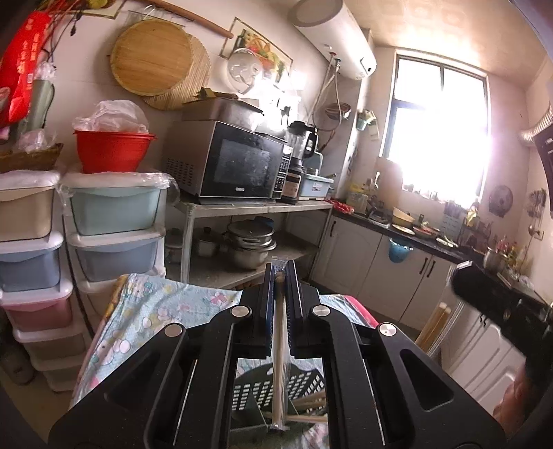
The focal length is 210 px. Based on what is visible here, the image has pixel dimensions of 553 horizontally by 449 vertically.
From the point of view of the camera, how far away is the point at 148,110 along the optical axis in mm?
682

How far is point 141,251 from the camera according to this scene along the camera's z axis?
0.557 metres

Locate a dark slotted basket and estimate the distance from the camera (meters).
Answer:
(246, 390), 0.237 meters

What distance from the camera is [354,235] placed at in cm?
148.9

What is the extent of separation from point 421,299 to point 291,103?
1.704 metres

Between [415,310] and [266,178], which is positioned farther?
[415,310]

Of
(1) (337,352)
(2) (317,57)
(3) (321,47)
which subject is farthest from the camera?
(2) (317,57)

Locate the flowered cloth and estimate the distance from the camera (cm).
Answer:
(156, 304), 45.9 cm

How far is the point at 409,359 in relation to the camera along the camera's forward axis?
0.050 m

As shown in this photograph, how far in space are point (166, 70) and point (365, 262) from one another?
165.3 centimetres

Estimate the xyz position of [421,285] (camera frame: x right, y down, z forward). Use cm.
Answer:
(102.2, 45.6, 119.8)

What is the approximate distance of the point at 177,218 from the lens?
3.245 ft

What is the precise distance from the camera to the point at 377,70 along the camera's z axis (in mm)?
1648

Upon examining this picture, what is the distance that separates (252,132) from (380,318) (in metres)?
1.551

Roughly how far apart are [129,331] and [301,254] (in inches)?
47.01

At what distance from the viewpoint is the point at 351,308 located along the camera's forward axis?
0.661 m

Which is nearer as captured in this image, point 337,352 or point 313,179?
point 337,352

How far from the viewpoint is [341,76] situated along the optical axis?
1599mm

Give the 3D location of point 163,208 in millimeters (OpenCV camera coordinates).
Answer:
(-365, -39, 627)
